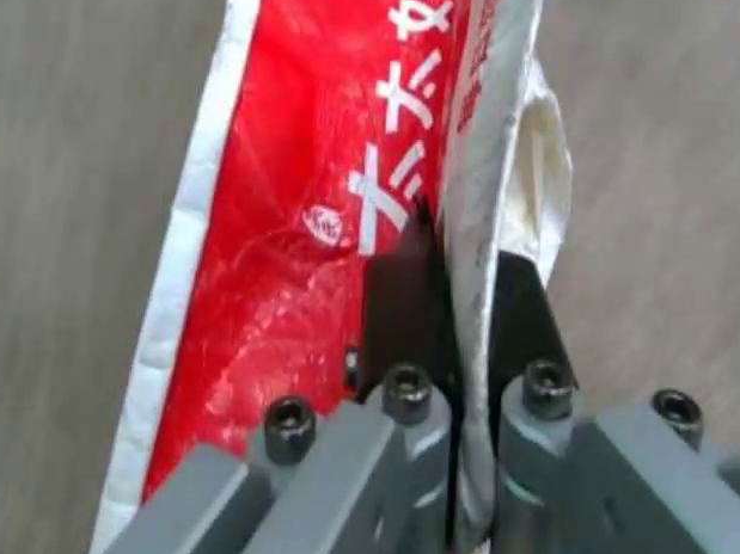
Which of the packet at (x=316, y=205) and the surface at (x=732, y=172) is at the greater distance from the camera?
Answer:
The farther one is the surface at (x=732, y=172).
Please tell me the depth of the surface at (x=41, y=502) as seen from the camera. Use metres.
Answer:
0.140 metres.
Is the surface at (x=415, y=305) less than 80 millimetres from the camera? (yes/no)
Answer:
No.
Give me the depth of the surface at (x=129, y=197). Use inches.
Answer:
6.5 inches or so.
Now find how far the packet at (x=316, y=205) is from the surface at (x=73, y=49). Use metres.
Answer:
I get 0.082 metres.
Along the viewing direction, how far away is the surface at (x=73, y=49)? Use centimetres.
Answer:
Maybe 17.0 centimetres.
